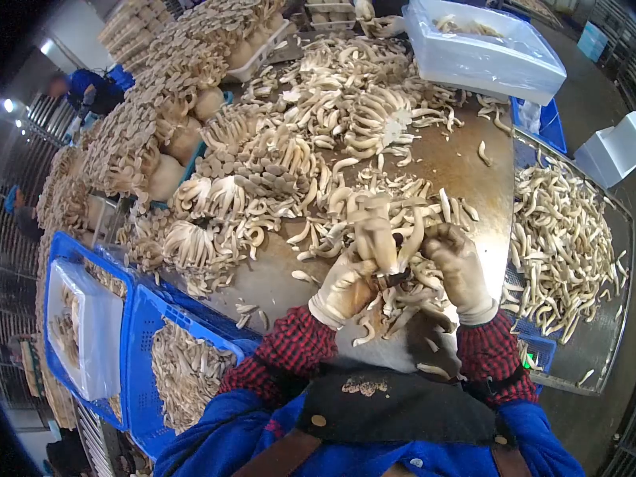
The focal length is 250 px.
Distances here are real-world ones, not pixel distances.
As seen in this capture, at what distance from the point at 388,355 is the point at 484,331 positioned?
0.243 meters

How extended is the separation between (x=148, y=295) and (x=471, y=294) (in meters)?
0.681

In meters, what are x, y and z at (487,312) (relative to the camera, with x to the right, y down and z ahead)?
(0.220, 0.096, 0.254)

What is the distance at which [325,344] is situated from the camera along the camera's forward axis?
34.4 cm

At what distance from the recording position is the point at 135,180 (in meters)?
0.444

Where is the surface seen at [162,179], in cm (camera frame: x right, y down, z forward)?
(-45.6, -17.3, 59.3)

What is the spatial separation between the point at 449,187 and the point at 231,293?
59.6 cm

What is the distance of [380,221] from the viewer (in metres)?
0.291

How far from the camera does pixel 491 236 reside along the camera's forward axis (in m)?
0.457

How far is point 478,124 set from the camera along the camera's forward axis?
21.18 inches

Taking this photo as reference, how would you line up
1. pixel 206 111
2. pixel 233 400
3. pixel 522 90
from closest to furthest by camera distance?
pixel 233 400 < pixel 522 90 < pixel 206 111

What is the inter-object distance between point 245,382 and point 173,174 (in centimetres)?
60.0

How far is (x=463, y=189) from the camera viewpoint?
0.501m

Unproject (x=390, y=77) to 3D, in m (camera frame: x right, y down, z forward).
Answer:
(0.200, -0.478, 0.586)

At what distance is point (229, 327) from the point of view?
57.3cm

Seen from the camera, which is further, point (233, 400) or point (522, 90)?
point (522, 90)

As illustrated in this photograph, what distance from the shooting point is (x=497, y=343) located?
0.780 feet

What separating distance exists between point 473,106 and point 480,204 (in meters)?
0.354

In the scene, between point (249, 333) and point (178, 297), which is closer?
point (249, 333)

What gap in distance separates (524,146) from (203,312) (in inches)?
46.29

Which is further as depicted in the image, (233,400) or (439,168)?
(439,168)

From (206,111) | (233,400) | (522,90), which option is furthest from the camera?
(206,111)

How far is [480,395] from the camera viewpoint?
24.1 centimetres
